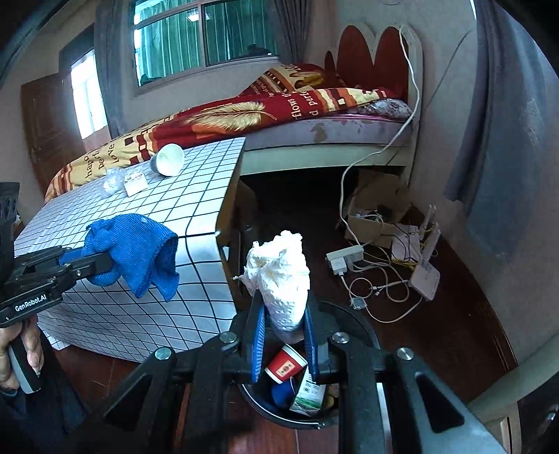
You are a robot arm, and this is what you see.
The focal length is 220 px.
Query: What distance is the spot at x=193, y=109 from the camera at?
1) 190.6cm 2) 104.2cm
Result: 2
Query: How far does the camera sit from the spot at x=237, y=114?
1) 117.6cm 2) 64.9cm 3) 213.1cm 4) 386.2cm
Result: 2
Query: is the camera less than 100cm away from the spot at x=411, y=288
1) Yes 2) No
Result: 1
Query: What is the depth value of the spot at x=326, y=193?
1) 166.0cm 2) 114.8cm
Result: 2
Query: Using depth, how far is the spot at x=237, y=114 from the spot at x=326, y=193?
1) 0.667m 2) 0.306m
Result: 1
